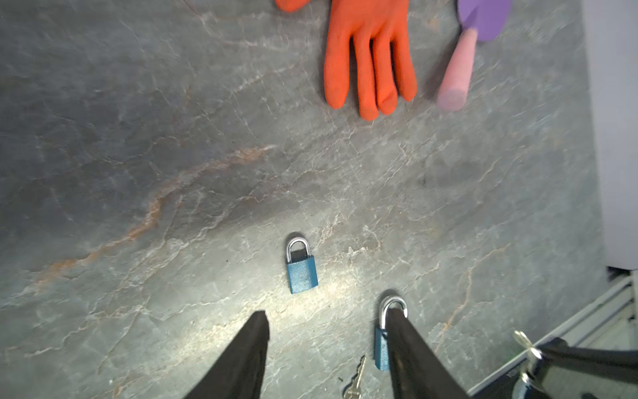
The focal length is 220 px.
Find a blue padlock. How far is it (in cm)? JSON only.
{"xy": [302, 269], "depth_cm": 18.9}
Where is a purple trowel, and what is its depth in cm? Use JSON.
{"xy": [481, 14], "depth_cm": 25.8}
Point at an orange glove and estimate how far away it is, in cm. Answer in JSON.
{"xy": [364, 20], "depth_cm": 19.6}
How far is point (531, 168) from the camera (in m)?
0.304
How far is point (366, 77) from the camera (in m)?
0.198
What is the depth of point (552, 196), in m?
0.321
